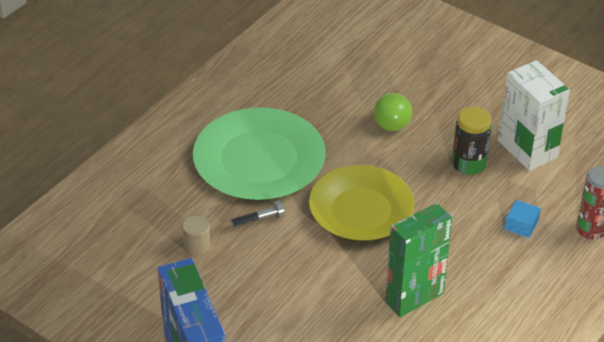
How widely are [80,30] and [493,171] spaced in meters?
1.73

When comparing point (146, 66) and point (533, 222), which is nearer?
point (533, 222)

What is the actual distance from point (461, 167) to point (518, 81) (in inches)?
7.38

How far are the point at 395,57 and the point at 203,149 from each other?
1.510 feet

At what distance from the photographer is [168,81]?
3838mm

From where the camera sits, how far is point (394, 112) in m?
2.64

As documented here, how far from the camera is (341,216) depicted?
8.276ft

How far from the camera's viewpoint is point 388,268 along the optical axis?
2.33m

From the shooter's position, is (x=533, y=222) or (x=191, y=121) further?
(x=191, y=121)

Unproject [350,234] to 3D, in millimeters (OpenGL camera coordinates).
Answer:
(83, -109, -2480)

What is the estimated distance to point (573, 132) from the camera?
268.6 centimetres

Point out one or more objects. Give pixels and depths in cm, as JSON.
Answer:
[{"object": "box", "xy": [533, 115], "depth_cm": 253.0}, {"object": "plate", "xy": [360, 201], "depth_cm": 254.9}]

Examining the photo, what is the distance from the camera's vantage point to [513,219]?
248.2cm

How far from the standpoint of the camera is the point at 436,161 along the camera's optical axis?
103.52 inches

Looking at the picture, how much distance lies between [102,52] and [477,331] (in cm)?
187.5

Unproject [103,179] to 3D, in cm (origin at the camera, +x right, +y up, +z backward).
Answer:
(-35.7, -1.6, -259.1)

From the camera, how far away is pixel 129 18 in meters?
4.03

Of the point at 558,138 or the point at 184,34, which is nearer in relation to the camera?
the point at 558,138
